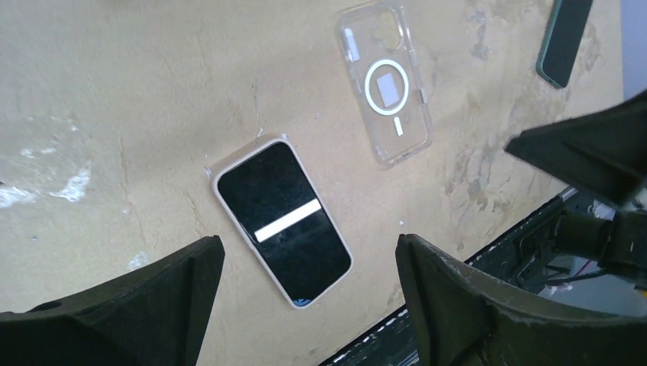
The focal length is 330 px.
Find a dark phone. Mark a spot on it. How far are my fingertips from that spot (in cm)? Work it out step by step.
Where the fingertips would meet: pixel (311, 241), depth: about 14.8 cm
Dark phone: pixel (268, 194), depth: about 27.5 cm
Ahead = object depth - fingertip depth = 27.5 - 14.8 = 12.7 cm
Right of the fingertips: about -4.3 cm
Down from the fingertips: about -1.8 cm
Distance = sqrt(ahead^2 + right^2 + down^2) = sqrt(12.7^2 + (-4.3)^2 + (-1.8)^2) = 13.5 cm
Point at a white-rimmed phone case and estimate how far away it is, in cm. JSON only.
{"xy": [234, 162], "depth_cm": 26.9}
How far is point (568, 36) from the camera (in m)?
0.457
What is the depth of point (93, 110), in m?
0.221
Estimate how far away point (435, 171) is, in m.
0.379
